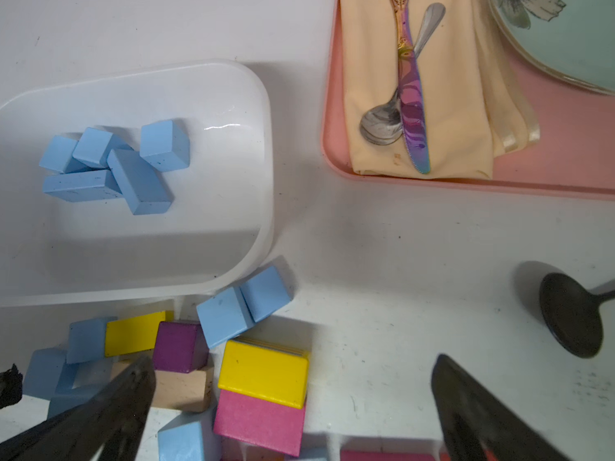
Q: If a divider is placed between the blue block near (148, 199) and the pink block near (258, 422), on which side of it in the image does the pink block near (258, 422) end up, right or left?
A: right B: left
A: A
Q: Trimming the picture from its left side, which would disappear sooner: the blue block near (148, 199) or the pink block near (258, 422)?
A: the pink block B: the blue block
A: B
